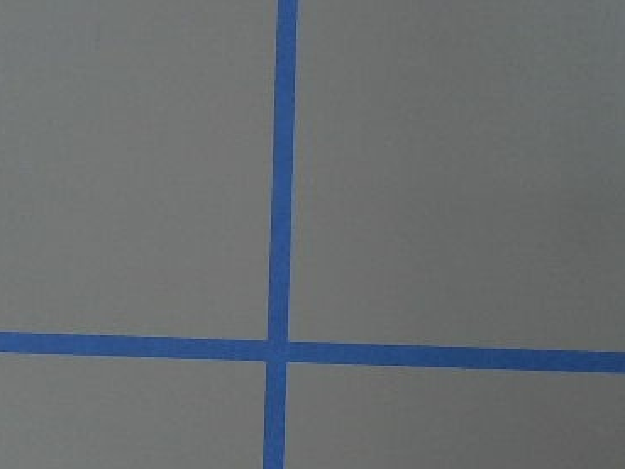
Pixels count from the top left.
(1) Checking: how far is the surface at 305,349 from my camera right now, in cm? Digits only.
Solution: 37.7
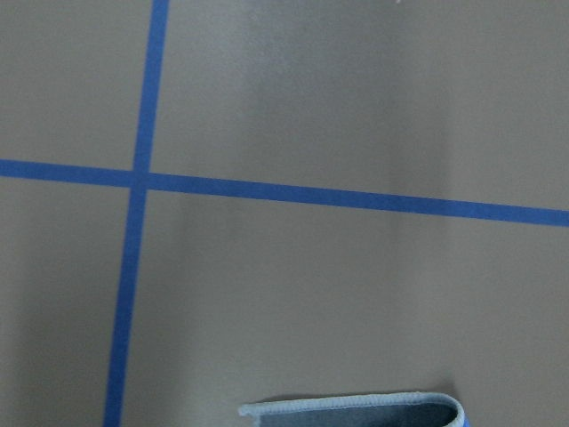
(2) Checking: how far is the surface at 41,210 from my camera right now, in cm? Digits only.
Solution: 24.1
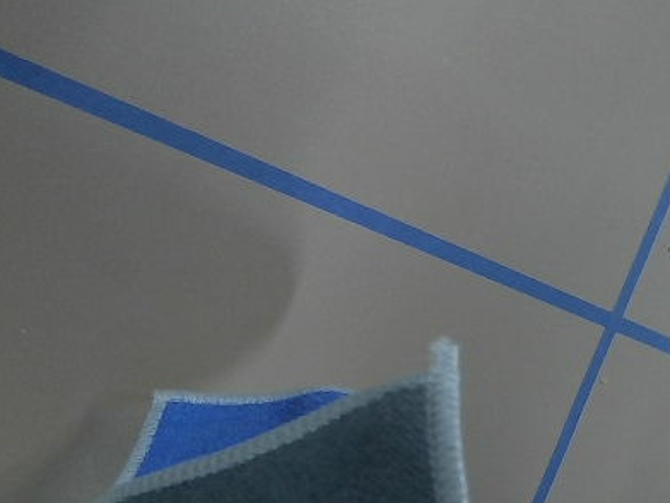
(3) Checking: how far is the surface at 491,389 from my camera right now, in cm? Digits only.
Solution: 46.4
